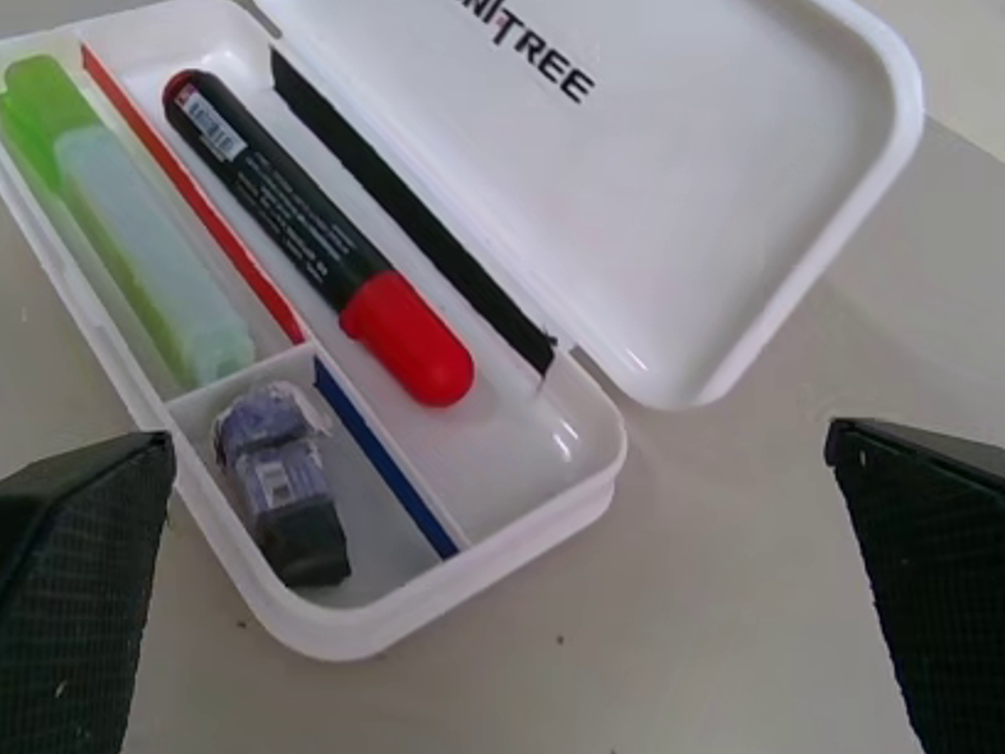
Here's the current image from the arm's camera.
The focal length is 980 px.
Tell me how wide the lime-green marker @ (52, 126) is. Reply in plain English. From the image, the width of the lime-green marker @ (52, 126) is estimated at 1.8 cm.
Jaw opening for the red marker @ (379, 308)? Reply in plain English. In reality, the red marker @ (379, 308) is 1.7 cm wide.
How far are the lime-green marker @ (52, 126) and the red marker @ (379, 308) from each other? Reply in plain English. The actual distance between the lime-green marker @ (52, 126) and the red marker @ (379, 308) is close to 9.4 cm.
